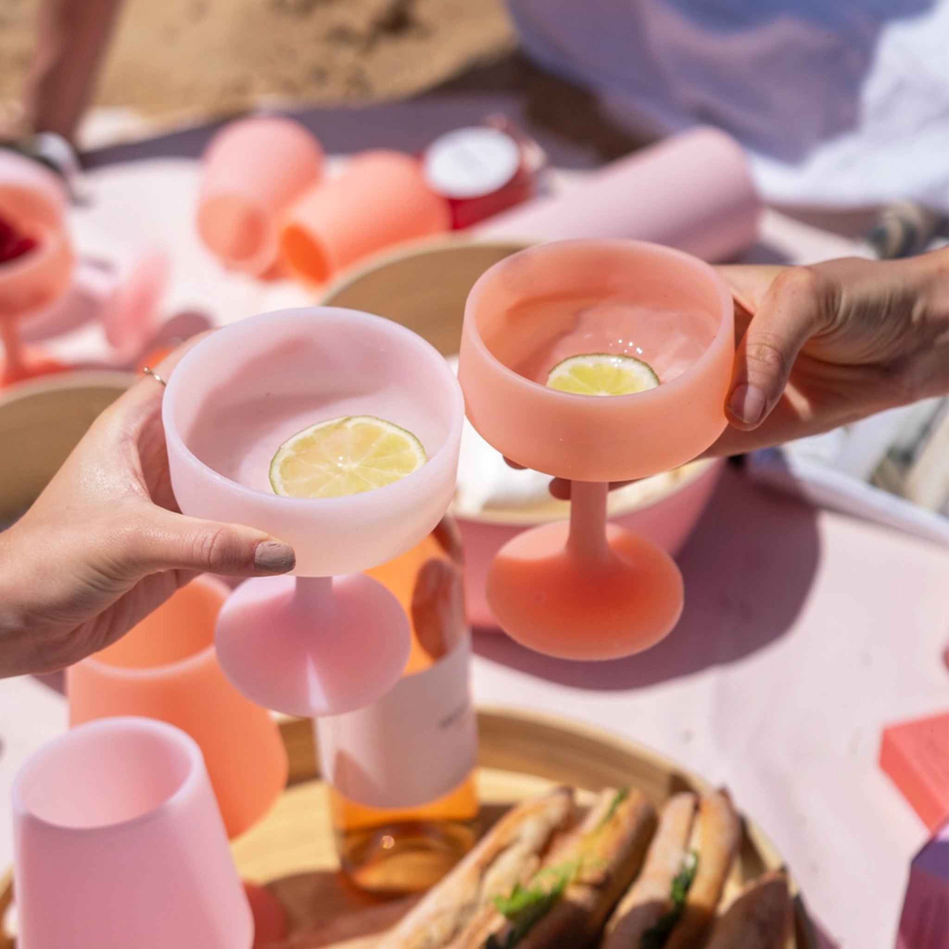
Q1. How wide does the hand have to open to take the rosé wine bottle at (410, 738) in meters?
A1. ~0.075 meters

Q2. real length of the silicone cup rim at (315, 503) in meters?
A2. ~0.109 meters

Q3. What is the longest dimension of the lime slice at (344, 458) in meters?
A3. ~0.056 meters

